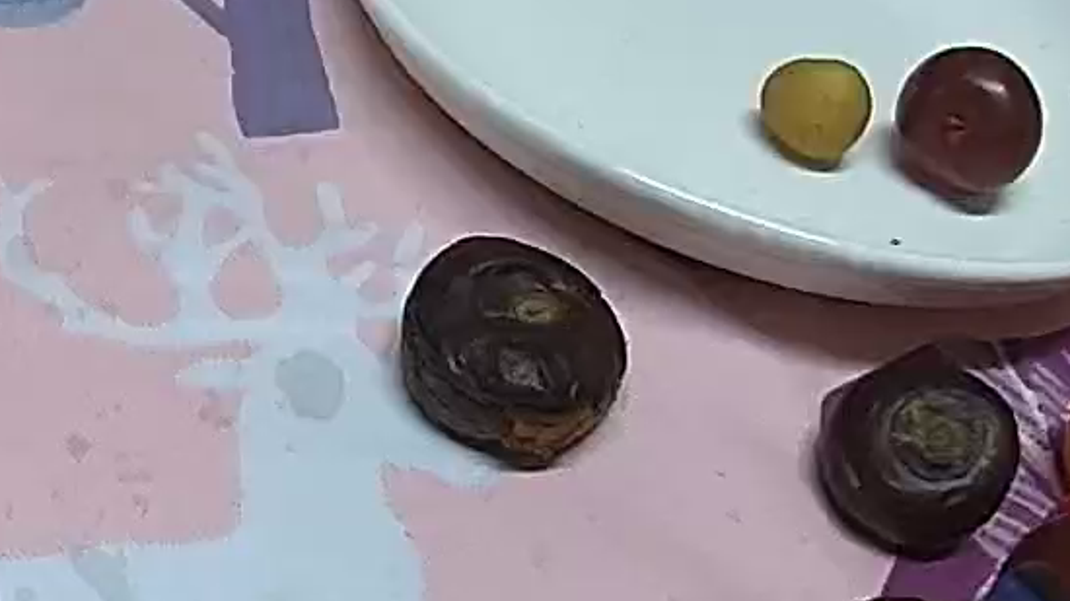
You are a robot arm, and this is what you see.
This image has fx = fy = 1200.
Prompt: If an object sitting exactly at the photo's centre swapped places with the dark red plum at (969, 119), which way would the dark red plum at (969, 119) move, right or left?
Response: left

Prompt: If the image were mirrored left-to-right, which side would the wrinkled dark fruit at (512, 353) be on relative to the small yellow fruit at (814, 109), right or left?
Response: right

Prompt: From the viewpoint of someone looking back toward the camera, is the dark red plum at (969, 119) left of the wrinkled dark fruit at (512, 353)?
Response: yes

Prompt: If y counts upward from the bottom of the image, does min(y of the dark red plum at (969, 119), y of the wrinkled dark fruit at (512, 353)) equal the y of the dark red plum at (969, 119)?
Response: no

